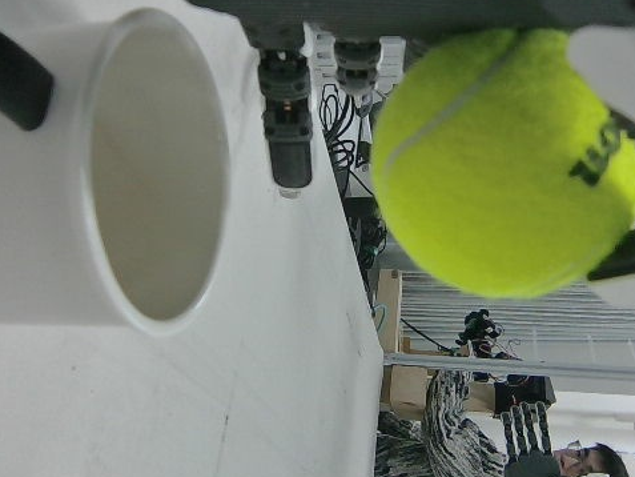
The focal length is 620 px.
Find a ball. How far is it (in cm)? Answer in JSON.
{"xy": [503, 163], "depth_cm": 13.3}
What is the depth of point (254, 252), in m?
0.564
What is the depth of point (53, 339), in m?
0.277
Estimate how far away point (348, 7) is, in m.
0.095
